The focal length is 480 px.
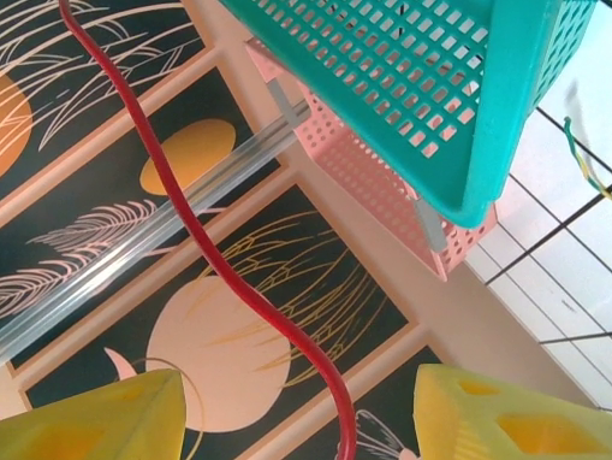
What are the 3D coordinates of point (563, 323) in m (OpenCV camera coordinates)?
(0.282, 0.102, 0.531)

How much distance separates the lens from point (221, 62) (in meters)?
0.649

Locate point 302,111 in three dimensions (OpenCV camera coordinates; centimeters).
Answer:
(-0.5, -15.7, 62.4)

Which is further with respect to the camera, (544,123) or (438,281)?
(438,281)

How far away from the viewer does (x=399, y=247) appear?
793mm

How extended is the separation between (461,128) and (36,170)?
0.540 metres

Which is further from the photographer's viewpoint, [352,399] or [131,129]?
[352,399]

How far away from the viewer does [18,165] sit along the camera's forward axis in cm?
56.6

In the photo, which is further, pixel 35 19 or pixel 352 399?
pixel 352 399

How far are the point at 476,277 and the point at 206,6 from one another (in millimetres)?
515

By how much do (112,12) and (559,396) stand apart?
76.9 cm

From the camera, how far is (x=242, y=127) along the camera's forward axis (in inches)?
31.76

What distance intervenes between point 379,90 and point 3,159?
476 millimetres

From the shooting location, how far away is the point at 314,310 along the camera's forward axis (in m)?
0.795

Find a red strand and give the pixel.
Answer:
[182,210]

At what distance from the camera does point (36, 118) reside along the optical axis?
0.529 m

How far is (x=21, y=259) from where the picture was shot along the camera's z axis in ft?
2.334

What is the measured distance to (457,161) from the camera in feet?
0.866
